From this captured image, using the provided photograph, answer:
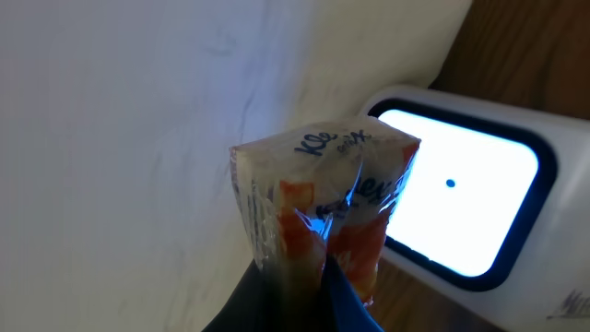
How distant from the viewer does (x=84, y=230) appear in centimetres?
16.2

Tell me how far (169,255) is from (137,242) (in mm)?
22

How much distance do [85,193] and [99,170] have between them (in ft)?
0.049

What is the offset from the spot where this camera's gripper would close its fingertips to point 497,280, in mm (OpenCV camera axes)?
(85, 14, 29)

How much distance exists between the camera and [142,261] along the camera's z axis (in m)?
0.185

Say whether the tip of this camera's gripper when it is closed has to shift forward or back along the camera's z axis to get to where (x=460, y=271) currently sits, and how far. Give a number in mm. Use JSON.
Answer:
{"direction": "forward", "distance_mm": 38}

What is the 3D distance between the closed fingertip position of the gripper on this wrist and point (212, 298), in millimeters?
156

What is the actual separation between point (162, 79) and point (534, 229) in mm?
177

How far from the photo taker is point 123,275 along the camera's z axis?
0.184 m

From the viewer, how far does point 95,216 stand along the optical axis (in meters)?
0.162

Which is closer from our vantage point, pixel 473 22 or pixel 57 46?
pixel 57 46

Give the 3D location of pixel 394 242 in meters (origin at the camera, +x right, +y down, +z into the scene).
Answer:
(0.049, 0.039, 0.153)

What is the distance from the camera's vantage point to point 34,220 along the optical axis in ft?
0.490

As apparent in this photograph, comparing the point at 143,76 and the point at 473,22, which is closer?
the point at 143,76

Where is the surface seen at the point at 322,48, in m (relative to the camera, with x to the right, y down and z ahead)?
(0.015, -0.070, 0.178)

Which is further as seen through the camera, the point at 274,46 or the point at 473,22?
the point at 473,22

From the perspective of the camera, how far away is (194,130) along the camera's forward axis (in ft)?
0.543

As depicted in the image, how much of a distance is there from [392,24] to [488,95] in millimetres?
82

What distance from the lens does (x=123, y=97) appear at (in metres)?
0.144

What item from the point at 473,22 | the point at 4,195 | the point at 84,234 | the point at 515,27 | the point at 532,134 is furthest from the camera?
the point at 473,22

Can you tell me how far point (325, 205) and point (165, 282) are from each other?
17.8 cm

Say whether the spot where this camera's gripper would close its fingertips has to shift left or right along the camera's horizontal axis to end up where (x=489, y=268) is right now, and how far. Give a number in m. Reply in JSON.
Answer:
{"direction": "right", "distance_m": 0.083}

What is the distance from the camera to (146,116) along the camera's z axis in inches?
5.98

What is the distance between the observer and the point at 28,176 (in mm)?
140

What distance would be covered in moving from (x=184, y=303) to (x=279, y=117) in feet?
0.491

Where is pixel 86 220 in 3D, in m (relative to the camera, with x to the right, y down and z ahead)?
(-0.114, 0.029, 0.160)

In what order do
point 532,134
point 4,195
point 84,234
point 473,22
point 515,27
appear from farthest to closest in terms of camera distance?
1. point 473,22
2. point 515,27
3. point 84,234
4. point 4,195
5. point 532,134
